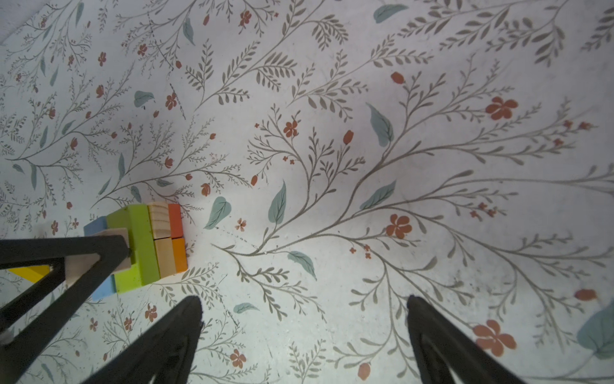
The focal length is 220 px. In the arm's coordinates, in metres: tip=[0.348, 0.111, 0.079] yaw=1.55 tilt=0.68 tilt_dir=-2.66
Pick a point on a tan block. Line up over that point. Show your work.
Tan block: at (158, 208)
Spot straight below the gripper: (335, 272)
Gap right in the picture ≈ -0.148 m
Gap up in the picture ≈ 0.045 m
Picture right, in the arm's axes = (cos(yaw), sin(yaw)) = (cos(1.55), sin(1.55)) = (0.021, 1.000)
Picture up, in the arm's axes = (-sin(yaw), cos(yaw)) = (-1.000, 0.021)
Move = gap right * picture right + gap up * picture up = -0.148 * (0.021, 1.000) + 0.045 * (-1.000, 0.021) = (-0.048, -0.147) m
New position = tip + move = (0.348, 0.111) + (-0.048, -0.147) = (0.300, -0.036) m
Distance to move = sqrt((-0.048)^2 + (-0.147)^2) = 0.155 m
Already lined up (within 0.02 m)? 0.155 >= 0.02, so no
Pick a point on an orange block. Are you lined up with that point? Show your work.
Orange block: at (177, 242)
Spot straight below the gripper: (335, 272)
Gap right in the picture ≈ -0.143 m
Gap up in the picture ≈ 0.016 m
Picture right, in the arm's axes = (cos(yaw), sin(yaw)) = (cos(1.55), sin(1.55)) = (0.021, 1.000)
Picture up, in the arm's axes = (-sin(yaw), cos(yaw)) = (-1.000, 0.021)
Move = gap right * picture right + gap up * picture up = -0.143 * (0.021, 1.000) + 0.016 * (-1.000, 0.021) = (-0.019, -0.143) m
New position = tip + move = (0.348, 0.111) + (-0.019, -0.143) = (0.329, -0.032) m
Distance to move = sqrt((-0.019)^2 + (-0.143)^2) = 0.144 m
Lined up (within 0.02 m)? 0.144 >= 0.02, so no
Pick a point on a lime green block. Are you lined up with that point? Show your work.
Lime green block: at (131, 218)
Spot straight below the gripper: (335, 272)
Gap right in the picture ≈ -0.150 m
Gap up in the picture ≈ 0.037 m
Picture right, in the arm's axes = (cos(yaw), sin(yaw)) = (cos(1.55), sin(1.55)) = (0.021, 1.000)
Picture up, in the arm's axes = (-sin(yaw), cos(yaw)) = (-1.000, 0.021)
Move = gap right * picture right + gap up * picture up = -0.150 * (0.021, 1.000) + 0.037 * (-1.000, 0.021) = (-0.040, -0.149) m
New position = tip + move = (0.348, 0.111) + (-0.040, -0.149) = (0.308, -0.038) m
Distance to move = sqrt((-0.040)^2 + (-0.149)^2) = 0.154 m
Lined up (within 0.02 m)? 0.154 >= 0.02, so no
